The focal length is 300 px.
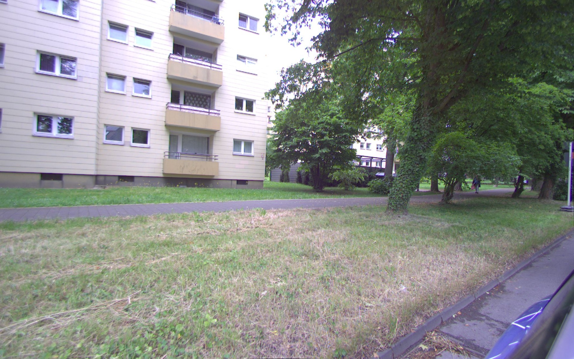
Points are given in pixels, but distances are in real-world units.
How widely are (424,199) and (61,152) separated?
17723mm

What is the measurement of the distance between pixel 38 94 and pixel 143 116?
4.56 m

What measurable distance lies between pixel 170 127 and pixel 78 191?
6.24 metres

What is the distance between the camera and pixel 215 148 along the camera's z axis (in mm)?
18455

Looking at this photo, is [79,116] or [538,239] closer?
[538,239]

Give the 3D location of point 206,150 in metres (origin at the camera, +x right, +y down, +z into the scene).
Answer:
(-5.46, -1.74, 21.09)

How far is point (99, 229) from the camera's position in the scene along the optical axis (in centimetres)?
544

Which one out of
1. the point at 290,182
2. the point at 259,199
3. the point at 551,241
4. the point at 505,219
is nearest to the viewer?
the point at 551,241

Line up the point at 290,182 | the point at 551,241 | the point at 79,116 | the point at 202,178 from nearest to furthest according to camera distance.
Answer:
the point at 551,241
the point at 79,116
the point at 202,178
the point at 290,182

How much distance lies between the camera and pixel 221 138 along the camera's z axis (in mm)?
18609

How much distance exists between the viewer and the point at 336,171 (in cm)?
2284

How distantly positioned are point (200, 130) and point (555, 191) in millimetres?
24322

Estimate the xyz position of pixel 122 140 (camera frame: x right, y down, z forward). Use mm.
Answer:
(-8736, -1853, 16117)

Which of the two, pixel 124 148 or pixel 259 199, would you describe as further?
pixel 124 148

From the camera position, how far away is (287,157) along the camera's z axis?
18.6 m

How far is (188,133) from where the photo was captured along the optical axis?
1852 centimetres

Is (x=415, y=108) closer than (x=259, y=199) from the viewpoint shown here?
Yes

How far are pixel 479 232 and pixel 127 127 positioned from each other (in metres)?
16.4

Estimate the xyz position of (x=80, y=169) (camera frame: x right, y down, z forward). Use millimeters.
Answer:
(-9453, -297, 13870)

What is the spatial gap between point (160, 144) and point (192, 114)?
2.45 meters

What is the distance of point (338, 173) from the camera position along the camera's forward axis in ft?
74.6

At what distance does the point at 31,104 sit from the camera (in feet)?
42.5

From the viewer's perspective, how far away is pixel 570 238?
310 inches
